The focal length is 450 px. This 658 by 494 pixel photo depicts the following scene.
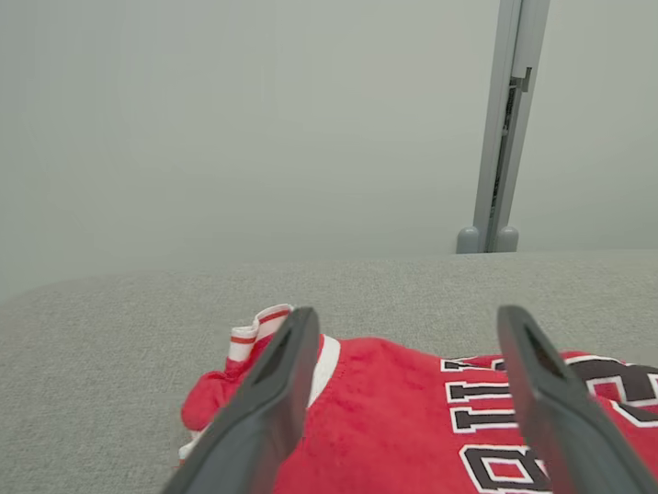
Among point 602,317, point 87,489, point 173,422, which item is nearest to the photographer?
point 87,489

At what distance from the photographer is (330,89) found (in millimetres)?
645

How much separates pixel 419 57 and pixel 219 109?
0.28m

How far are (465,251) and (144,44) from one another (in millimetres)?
554

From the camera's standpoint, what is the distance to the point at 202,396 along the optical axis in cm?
27.6

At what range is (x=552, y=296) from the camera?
1.164 feet

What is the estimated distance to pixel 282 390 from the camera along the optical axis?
0.265 feet

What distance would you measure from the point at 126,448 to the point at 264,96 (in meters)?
0.50

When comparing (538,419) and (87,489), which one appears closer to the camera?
(538,419)

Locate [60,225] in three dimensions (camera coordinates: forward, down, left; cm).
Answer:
(76.2, -3.1, 39.8)

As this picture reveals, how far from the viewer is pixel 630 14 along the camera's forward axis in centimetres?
56.6

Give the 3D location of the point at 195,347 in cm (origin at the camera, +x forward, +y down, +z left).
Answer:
(34.6, 7.2, 9.3)

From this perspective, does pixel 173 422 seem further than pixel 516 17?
No

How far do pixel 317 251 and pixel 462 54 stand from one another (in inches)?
14.94

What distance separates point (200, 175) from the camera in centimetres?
71.5

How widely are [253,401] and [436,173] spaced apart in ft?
2.17

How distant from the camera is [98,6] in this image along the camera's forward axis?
60.0 cm

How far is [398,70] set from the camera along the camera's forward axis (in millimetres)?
627

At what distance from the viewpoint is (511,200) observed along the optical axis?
2.362ft

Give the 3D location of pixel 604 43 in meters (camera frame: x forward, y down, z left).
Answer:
(0.590, -0.293, -0.389)

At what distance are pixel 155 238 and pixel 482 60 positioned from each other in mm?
563

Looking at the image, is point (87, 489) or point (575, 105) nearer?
point (87, 489)

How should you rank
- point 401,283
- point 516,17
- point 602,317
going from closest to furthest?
point 602,317, point 401,283, point 516,17
